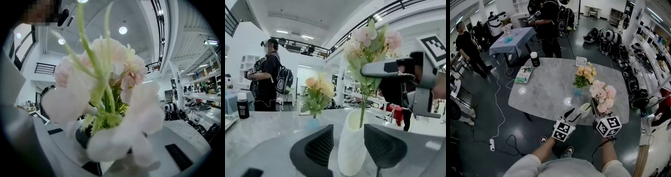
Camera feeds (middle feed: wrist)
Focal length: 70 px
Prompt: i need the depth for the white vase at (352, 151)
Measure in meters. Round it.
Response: 0.13

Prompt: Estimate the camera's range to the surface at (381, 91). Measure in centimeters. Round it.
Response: 16

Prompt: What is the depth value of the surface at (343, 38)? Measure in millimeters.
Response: 3697

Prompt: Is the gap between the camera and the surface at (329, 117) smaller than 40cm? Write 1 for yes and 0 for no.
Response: 0

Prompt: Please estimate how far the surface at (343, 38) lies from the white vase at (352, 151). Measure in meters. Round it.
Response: 4.66

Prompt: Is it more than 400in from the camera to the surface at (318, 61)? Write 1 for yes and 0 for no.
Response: 0

